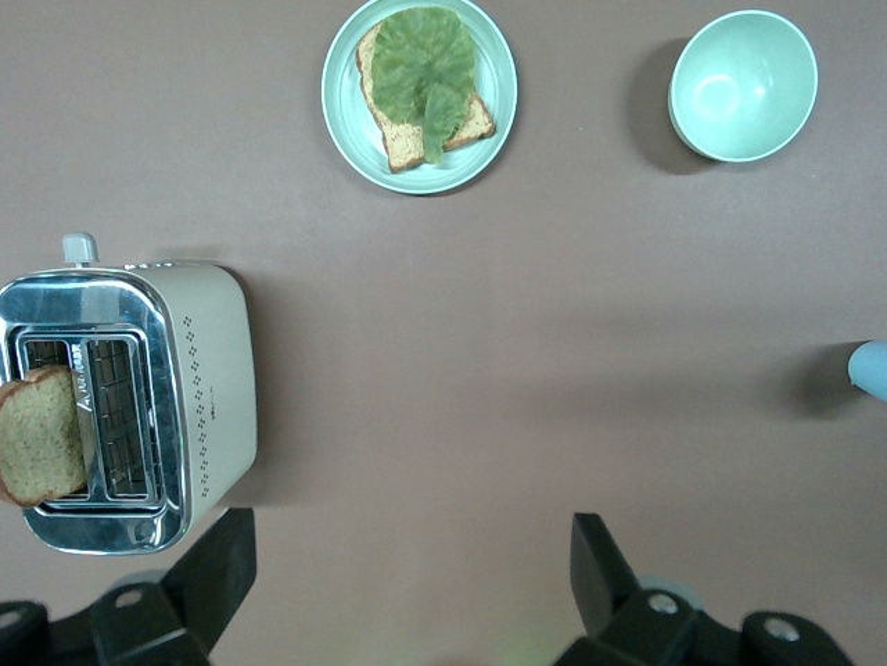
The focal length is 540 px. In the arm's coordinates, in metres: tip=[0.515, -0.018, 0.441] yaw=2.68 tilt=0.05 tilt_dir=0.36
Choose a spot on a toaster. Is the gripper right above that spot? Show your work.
Toaster: at (148, 336)
Where the gripper would land: (453, 343)
Error right in the image ≈ -0.244 m
Error up in the image ≈ 0.033 m
Image right, in the arm's axes = (cos(yaw), sin(yaw)) = (cos(2.68), sin(2.68)) = (-0.895, 0.445)
Image up, in the arm's axes = (-sin(yaw), cos(yaw)) = (-0.445, -0.895)
Move = error right * image right + error up * image up = -0.244 * (-0.895, 0.445) + 0.033 * (-0.445, -0.895) = (0.204, -0.138) m
Goal = tip + move = (0.515, -0.018) + (0.204, -0.138) = (0.719, -0.156) m
Length of the move = sqrt(0.204^2 + (-0.138)^2) = 0.246 m
Lined up (within 0.02 m)? 0.246 >= 0.02, so no
